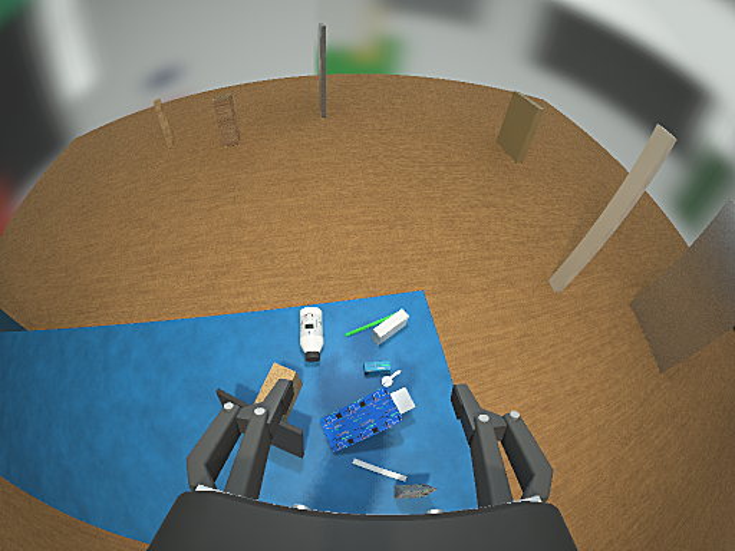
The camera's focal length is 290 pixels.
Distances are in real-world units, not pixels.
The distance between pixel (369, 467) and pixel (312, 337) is 10.6 inches.
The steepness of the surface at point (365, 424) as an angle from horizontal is 29 deg.
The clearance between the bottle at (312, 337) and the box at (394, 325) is 3.9 inches.
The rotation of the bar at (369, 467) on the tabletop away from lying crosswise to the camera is 22 deg.
